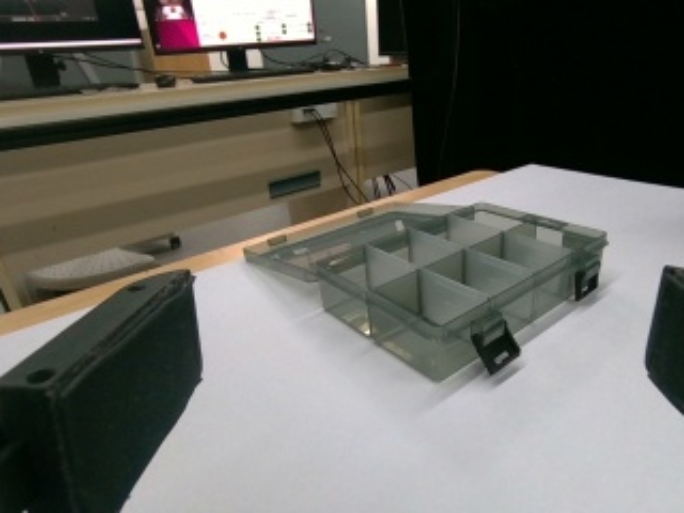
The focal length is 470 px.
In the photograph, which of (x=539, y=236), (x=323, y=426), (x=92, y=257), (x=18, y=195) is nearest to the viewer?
(x=323, y=426)

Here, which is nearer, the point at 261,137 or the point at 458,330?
the point at 458,330

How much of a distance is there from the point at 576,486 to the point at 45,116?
1.29m

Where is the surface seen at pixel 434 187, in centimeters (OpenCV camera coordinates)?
(14.3, -10.6, 70.2)

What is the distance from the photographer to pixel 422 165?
1.50 m

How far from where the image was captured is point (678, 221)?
45.8 cm

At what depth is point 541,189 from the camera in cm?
60.1

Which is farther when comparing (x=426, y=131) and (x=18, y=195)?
(x=426, y=131)

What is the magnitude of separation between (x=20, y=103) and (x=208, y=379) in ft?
3.83

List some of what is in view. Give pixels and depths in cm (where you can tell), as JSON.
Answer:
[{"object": "wooden desk", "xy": [165, 161], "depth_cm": 137.1}, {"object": "box", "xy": [454, 283]}]

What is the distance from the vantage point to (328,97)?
4.414 feet

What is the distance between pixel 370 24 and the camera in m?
2.26

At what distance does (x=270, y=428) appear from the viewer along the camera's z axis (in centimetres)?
25.3

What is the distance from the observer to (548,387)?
25.7cm

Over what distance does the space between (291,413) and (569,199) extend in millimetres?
448

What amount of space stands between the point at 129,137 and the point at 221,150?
25.4 cm

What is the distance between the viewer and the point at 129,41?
150.2cm

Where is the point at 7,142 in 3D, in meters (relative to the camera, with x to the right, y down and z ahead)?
(-0.620, -0.213, 0.900)
